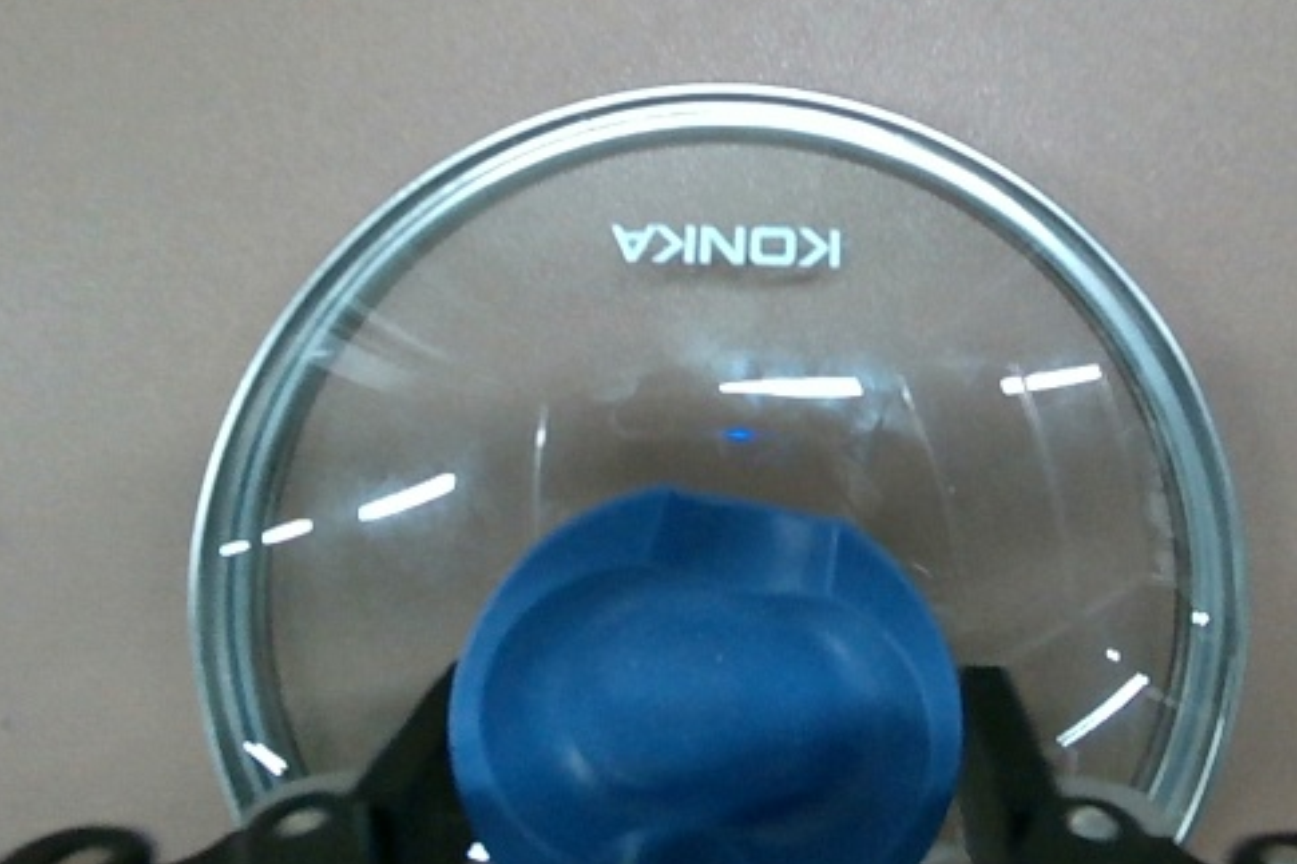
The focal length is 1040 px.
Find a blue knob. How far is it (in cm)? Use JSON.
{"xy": [707, 728], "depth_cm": 12.3}
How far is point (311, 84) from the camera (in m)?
0.171
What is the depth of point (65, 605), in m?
0.171
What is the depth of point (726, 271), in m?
0.172
